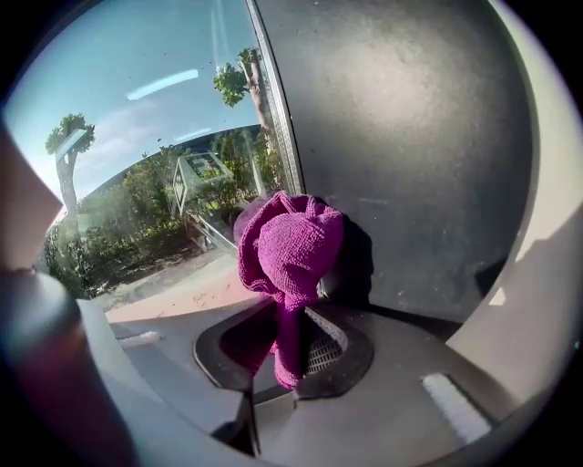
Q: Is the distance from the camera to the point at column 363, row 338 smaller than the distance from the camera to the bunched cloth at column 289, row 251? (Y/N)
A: Y
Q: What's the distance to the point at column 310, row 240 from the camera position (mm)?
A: 98 millimeters
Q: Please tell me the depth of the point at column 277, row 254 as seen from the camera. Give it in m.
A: 0.097 meters
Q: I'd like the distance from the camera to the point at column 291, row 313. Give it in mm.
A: 91 millimeters
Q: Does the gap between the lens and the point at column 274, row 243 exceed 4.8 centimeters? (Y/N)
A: Y
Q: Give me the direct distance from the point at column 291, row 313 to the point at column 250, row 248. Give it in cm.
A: 5.8 centimeters
